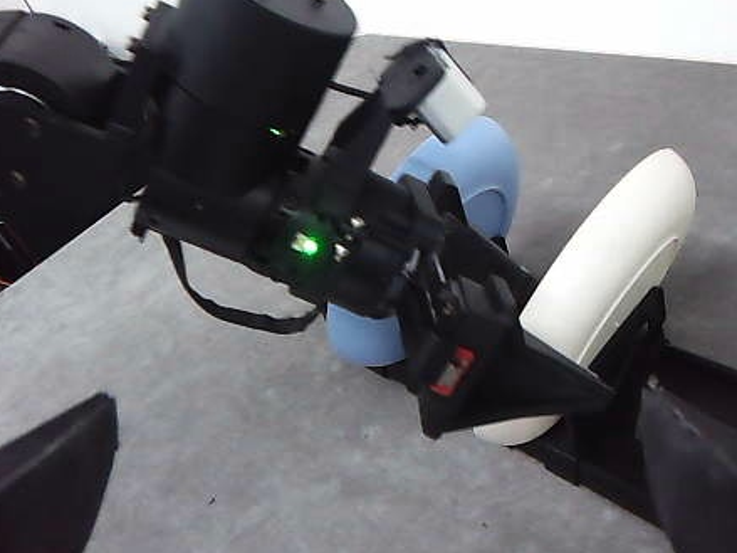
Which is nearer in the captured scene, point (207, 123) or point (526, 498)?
point (207, 123)

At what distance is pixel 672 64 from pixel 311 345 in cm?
48.3

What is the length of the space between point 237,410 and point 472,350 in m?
0.360

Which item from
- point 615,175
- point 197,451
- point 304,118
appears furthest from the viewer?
point 615,175

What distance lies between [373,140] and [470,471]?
11.53 inches

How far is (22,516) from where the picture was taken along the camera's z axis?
9.2cm

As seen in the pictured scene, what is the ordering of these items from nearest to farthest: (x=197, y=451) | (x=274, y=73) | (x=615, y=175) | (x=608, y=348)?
(x=274, y=73)
(x=608, y=348)
(x=197, y=451)
(x=615, y=175)

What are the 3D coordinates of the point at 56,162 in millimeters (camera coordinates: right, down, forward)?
(-111, -41, 271)

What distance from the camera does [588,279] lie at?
1.138 feet

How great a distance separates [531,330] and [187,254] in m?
0.557

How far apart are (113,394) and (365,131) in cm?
49.6

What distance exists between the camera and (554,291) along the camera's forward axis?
34.8cm

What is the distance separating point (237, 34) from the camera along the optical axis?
0.809 ft

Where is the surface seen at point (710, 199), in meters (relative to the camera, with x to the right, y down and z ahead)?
(0.283, -0.064, 0.624)

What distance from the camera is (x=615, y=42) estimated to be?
32.89 inches

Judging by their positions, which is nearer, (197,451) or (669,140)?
(197,451)

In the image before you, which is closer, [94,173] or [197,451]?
[94,173]

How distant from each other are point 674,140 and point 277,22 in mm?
553

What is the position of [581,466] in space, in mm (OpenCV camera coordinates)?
(129, 114, 465)

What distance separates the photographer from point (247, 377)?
0.655m

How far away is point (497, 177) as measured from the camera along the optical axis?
1.676 feet

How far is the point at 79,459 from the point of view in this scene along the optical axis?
104mm

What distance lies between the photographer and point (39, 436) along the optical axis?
10.0cm
